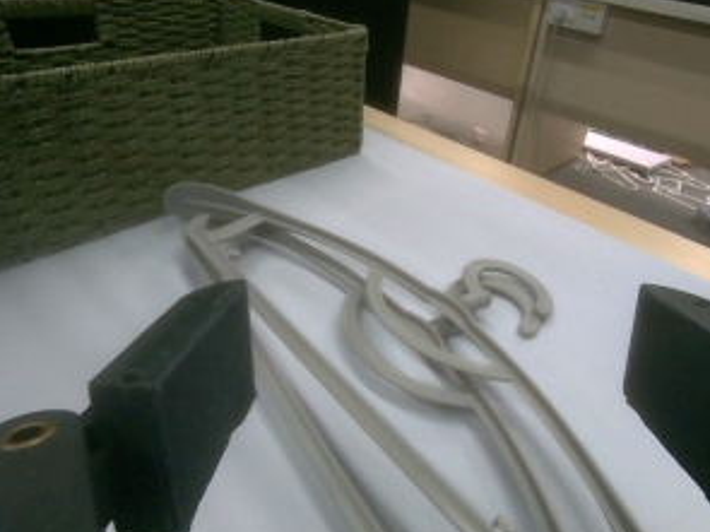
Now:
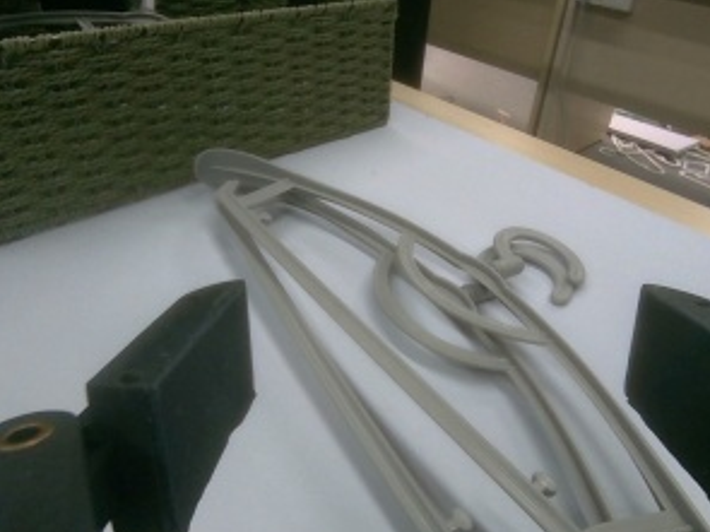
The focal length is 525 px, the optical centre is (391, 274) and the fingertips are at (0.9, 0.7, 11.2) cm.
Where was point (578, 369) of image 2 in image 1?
[543, 406]
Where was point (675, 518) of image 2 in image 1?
out of view
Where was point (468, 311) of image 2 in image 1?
[434, 347]
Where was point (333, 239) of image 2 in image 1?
[303, 272]
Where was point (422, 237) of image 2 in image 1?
[390, 270]
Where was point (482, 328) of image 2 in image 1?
[449, 365]
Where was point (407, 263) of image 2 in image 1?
[375, 298]
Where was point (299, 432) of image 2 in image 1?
[266, 476]
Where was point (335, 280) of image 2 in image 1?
[303, 316]
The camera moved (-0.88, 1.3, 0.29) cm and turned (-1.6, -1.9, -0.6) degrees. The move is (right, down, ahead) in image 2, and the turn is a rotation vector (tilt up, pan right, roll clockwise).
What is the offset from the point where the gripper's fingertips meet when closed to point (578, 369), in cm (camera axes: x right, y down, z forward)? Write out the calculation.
Match in image 1: (543, 406)
Lens distortion: small
Without the rotation = (543, 406) rotated by (1.6, 1.9, 0.6) degrees = (560, 393)
Parallax in y = 393 - 369 = 24 px
Pixels from centre = 393 - 274 = 119 px
Depth = (focal length * move down - pixels from centre * move ahead) / parallax = (525 * 1.3 - 119 * 0.29) / 24 = (682.5 - 34.51) / 24 = 647.99 / 24 = 27.0 cm
Right of the camera = (x - centre x) * depth / focal length = (578 - 391) * 27.0 / 525 = 9.6 cm
Down from the camera = (y - centre y) * depth / focal length = (369 - 274) * 27.0 / 525 = 4.9 cm
From the fingertips = (right, down, depth) - fingertips = (9.6, 4.9, 27.0) - (0.9, 0.7, 11.2) = (8.7, 4.2, 15.8) cm
Would the fingertips close on that exact spot? no
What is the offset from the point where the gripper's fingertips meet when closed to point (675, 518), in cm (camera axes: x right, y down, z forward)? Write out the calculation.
Match in image 1: out of view, so can't triangulate
Depth by eye ~ 19.9 cm
Right of the camera ~ 10.9 cm
Down from the camera ~ 9.4 cm
From the fingertips = (right, down, depth) - fingertips = (10.9, 9.4, 19.9) - (0.9, 0.7, 11.2) = (10.0, 8.7, 8.7) cm
Would the fingertips close on that exact spot? no
